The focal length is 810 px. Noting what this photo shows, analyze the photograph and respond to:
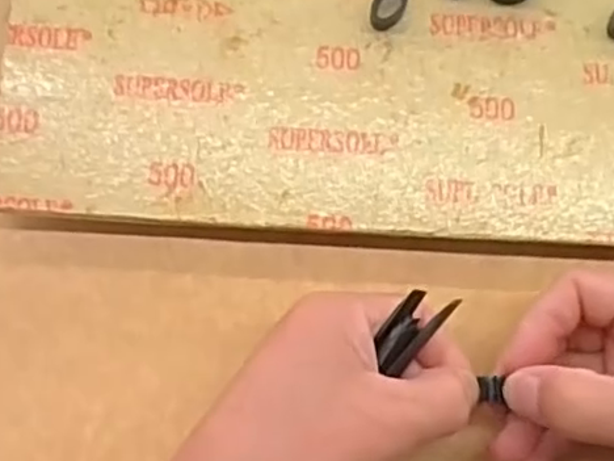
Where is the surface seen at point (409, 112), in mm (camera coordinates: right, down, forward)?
(43, -50, 337)

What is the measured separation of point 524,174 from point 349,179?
0.072 metres

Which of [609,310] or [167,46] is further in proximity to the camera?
[167,46]

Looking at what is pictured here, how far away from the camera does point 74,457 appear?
333mm

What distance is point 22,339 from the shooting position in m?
0.341

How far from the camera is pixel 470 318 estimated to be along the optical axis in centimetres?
34.1

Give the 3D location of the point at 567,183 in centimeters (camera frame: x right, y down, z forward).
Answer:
(10.8, -2.0, 33.3)

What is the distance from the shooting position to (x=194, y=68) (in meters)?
0.339

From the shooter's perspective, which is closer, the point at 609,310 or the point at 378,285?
the point at 609,310

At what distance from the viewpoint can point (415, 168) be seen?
33.4 centimetres

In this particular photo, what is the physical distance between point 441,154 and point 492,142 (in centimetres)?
2.2

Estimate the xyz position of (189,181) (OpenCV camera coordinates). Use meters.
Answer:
(-0.048, -0.020, 0.334)

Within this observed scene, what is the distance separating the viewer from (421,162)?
334mm

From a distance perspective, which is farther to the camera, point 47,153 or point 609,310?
point 47,153

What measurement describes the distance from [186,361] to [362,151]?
114 mm

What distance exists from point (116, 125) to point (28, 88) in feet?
0.130

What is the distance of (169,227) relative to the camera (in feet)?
1.094

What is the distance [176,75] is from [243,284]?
93mm

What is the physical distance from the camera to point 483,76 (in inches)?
13.34

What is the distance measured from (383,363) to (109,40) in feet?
0.581

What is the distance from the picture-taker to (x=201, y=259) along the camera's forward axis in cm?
34.5
